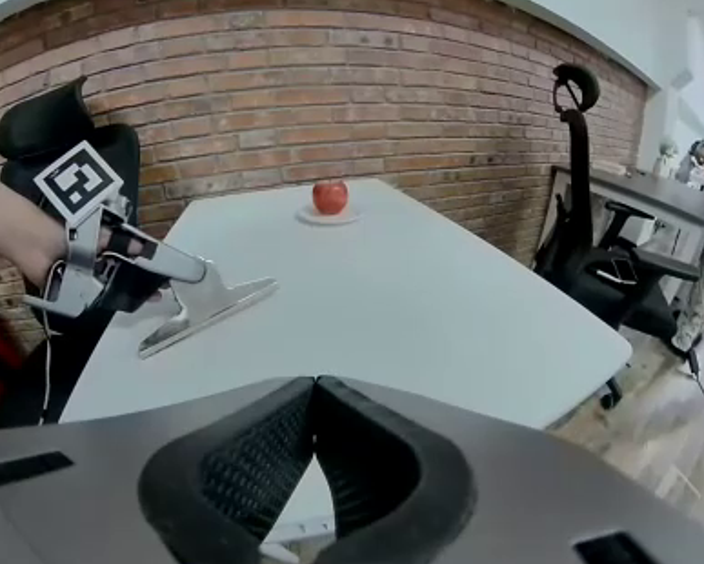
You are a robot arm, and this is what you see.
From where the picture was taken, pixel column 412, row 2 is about 26 inches away.
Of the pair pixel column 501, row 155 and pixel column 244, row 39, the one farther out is pixel column 501, row 155.
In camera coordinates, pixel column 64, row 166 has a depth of 6 inches.
